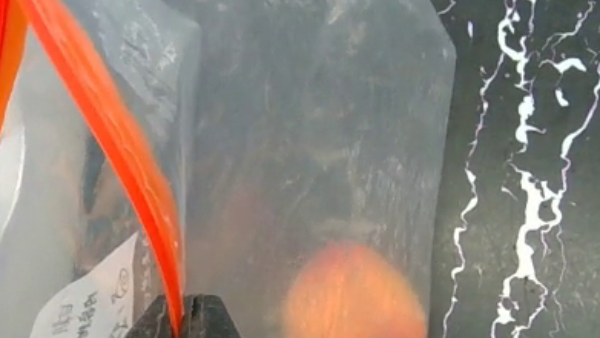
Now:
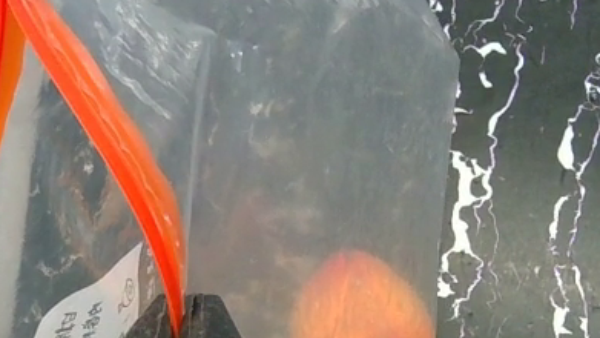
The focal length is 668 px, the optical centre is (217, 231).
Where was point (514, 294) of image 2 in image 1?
[579, 325]
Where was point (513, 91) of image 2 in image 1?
[591, 111]
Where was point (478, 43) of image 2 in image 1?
[555, 58]
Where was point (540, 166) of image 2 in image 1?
out of view
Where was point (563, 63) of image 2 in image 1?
out of view
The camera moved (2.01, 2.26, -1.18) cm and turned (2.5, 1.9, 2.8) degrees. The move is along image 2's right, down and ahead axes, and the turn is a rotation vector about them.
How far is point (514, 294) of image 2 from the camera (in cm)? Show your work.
Same point in image 1: (579, 325)
Lens distortion: small
Corrected for the turn = (579, 325) rotated by (-2.5, -1.9, -2.8) degrees = (558, 336)
Parallax in x = 558 - 514 = 44 px
Pixels from centre = 558 - 217 = 341 px
Depth = (focal length · move right - pixels from centre · move ahead) / parallax = (668 · 2.01 - 341 · (-1.18)) / 44 = (1342.68 - (-402.38)) / 44 = 1745.06 / 44 = 39.7 cm
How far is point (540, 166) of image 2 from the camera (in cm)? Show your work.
Same point in image 1: out of view, so can't triangulate
Estimated depth ≈ 39.2 cm
